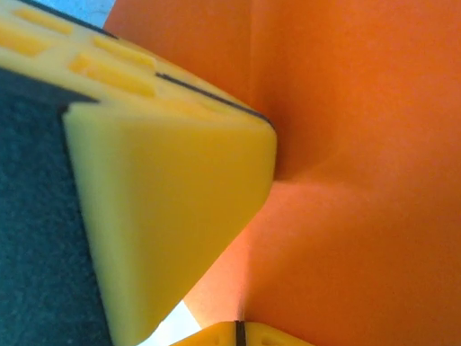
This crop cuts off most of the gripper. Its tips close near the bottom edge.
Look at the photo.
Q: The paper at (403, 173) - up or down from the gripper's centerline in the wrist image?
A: up
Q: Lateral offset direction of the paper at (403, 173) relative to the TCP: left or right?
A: right
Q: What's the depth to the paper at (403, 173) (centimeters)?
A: 5.4
